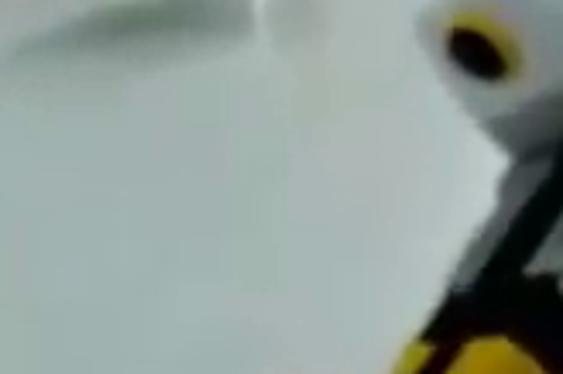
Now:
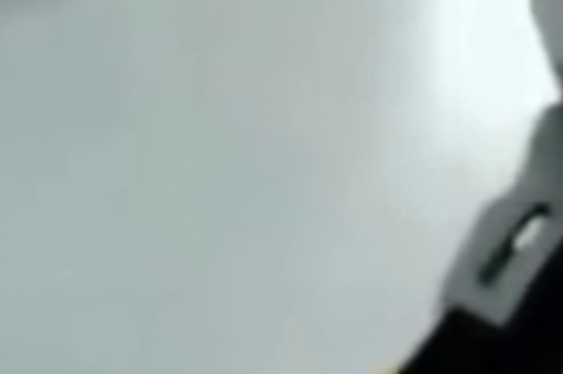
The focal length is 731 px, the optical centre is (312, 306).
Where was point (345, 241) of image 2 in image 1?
[371, 239]
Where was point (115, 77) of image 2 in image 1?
[223, 130]
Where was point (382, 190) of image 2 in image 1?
[403, 208]
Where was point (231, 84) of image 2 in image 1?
[308, 136]
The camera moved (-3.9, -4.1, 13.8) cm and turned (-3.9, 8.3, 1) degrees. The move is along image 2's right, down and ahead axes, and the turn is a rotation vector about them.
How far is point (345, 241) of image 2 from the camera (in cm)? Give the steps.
Same point in image 1: (371, 239)
Lens distortion: small
Corrected for the turn = (371, 239) rotated by (3.9, -8.3, -1) degrees = (263, 188)
Shift in x = 263 - 345 = -82 px
Pixels from centre = 263 - 312 = -49 px
Depth = (focal length * move right - pixels from centre * move ahead) / shift = (731 * (-3.9) - (-49) * 13.8) / (-82) = (-2850.9 - (-676.2)) / (-82) = -2174.7 / (-82) = 26.5 cm
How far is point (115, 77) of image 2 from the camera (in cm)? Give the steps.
Same point in image 1: (223, 130)
Lens distortion: too large to triangulate
Depth by eye ≈ 38.2 cm
